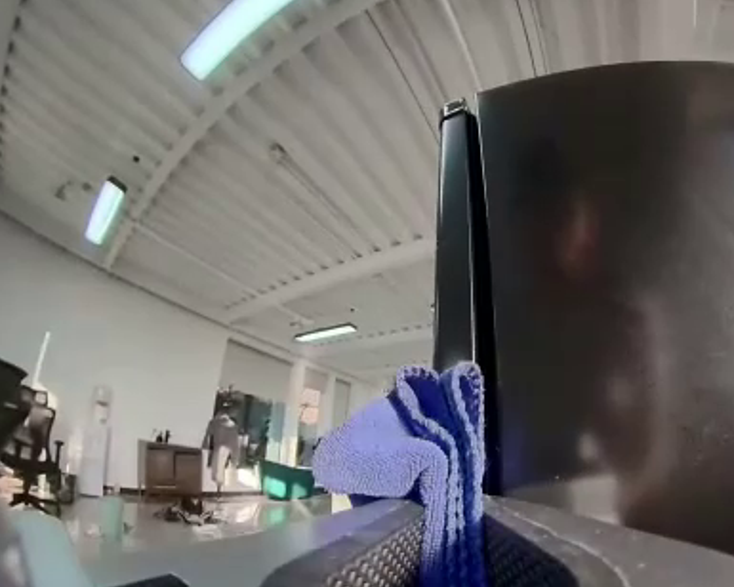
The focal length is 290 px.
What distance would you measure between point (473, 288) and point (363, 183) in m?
2.541

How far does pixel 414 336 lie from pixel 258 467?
149.60 inches

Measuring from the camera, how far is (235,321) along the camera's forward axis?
16.326ft

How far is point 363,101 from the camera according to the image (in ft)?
6.183

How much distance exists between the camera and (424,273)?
11.374 ft

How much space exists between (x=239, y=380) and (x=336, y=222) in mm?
3666

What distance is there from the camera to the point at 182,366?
4.443 m

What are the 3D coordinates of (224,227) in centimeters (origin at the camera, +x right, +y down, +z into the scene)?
(-154.5, -72.8, 317.1)

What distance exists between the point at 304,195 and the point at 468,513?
286.3 cm

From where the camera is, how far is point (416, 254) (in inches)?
116.61

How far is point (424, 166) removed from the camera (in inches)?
88.57

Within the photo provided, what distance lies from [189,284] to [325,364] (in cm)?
298.4

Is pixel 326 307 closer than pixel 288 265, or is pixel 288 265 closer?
pixel 288 265

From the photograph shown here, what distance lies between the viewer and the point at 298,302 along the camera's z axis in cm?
437.0

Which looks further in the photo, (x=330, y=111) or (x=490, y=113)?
(x=330, y=111)

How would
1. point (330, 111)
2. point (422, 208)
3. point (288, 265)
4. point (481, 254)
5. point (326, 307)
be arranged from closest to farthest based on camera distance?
point (481, 254), point (330, 111), point (422, 208), point (288, 265), point (326, 307)

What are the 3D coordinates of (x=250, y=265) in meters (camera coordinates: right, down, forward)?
(-1.468, -0.369, 3.760)

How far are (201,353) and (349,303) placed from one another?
8.781 ft

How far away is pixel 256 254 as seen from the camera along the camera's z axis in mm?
3536

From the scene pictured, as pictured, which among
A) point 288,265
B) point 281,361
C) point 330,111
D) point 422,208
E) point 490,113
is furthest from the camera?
point 281,361

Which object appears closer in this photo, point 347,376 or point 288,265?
point 288,265

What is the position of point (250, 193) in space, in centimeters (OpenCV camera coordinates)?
(-108.6, -92.9, 273.0)

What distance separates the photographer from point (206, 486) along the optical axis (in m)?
3.925
